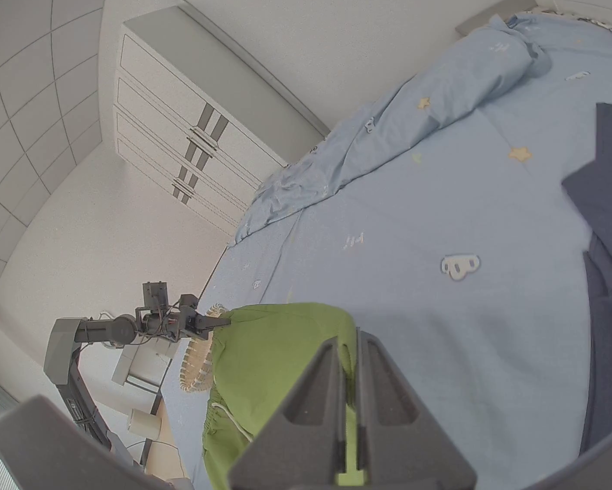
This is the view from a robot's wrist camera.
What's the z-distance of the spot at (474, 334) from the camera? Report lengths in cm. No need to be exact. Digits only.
18

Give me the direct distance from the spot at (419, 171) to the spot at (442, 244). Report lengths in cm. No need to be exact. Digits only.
19

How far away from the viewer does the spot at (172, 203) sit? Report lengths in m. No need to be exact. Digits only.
2.39

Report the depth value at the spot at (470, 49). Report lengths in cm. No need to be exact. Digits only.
32

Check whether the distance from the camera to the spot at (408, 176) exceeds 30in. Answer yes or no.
No.

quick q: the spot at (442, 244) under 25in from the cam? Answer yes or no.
Yes.

